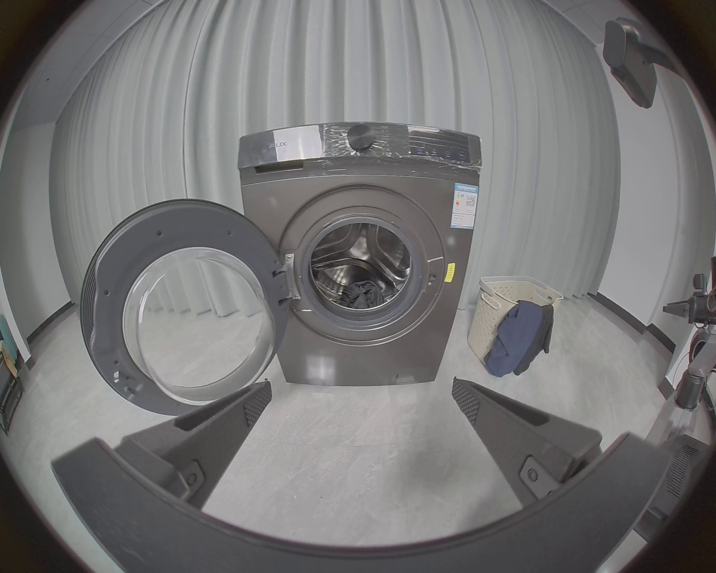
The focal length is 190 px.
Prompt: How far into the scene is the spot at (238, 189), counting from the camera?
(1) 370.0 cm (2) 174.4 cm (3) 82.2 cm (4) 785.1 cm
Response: (3) 82.2 cm

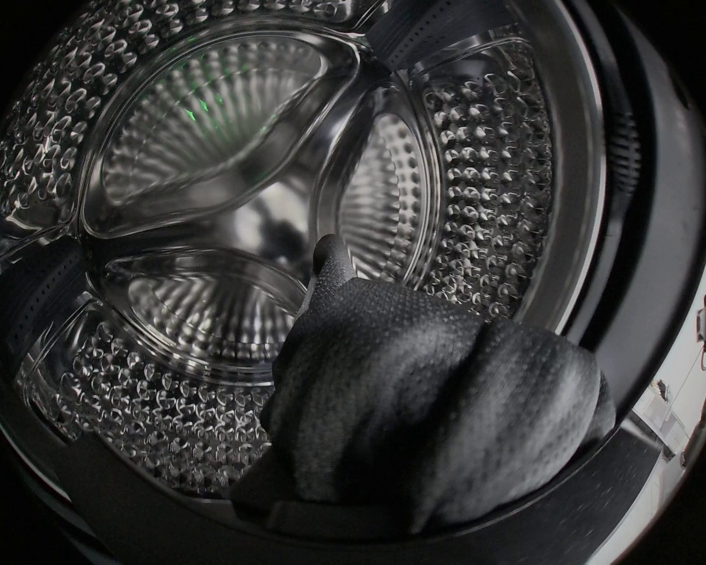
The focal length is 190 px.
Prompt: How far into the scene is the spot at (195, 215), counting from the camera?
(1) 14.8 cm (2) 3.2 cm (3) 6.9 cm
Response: (1) 14.8 cm

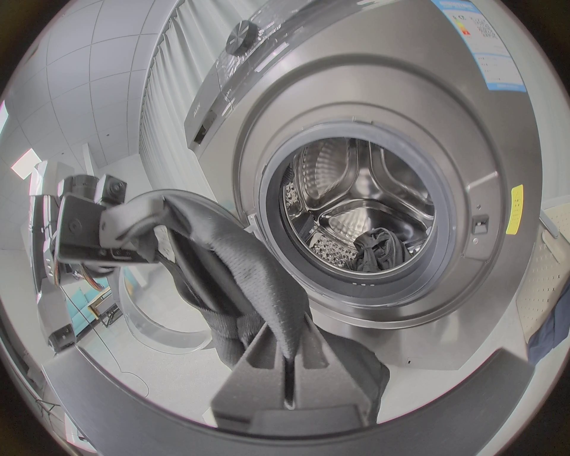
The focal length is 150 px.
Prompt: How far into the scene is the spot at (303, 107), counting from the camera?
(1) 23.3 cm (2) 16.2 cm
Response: (2) 16.2 cm

